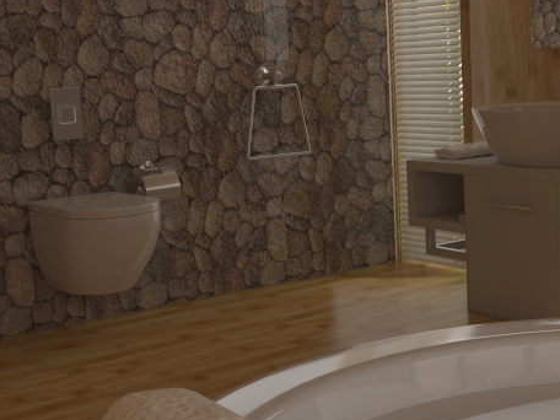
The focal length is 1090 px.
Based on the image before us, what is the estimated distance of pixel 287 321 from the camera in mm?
4189

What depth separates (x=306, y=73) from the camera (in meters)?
4.84

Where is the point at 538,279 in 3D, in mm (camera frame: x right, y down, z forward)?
(913, 245, 3853)

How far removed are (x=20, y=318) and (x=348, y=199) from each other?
1.63 m

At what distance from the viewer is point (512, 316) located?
157 inches

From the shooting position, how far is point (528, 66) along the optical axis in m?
4.43

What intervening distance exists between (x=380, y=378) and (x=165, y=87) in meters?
3.44

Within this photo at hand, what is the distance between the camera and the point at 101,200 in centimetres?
406

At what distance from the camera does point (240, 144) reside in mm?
4676

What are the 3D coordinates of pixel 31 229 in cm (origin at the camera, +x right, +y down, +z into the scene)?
(-95, 7, 416)

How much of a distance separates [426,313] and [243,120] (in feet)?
3.83

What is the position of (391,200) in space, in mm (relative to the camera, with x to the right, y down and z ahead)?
(528, -44, 5176)

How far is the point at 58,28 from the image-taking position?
4.17m

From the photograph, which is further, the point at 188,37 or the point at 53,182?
the point at 188,37

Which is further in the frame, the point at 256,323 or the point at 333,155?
the point at 333,155

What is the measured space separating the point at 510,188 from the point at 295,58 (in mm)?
1306

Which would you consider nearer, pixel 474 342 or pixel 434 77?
pixel 474 342

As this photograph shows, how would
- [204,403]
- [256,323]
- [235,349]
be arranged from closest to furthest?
[204,403] < [235,349] < [256,323]

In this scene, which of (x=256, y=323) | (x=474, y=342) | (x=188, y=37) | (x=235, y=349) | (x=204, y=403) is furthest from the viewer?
(x=188, y=37)

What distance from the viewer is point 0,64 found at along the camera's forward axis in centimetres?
406

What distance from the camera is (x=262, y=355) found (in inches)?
147

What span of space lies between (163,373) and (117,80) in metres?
1.32

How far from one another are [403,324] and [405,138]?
132 cm
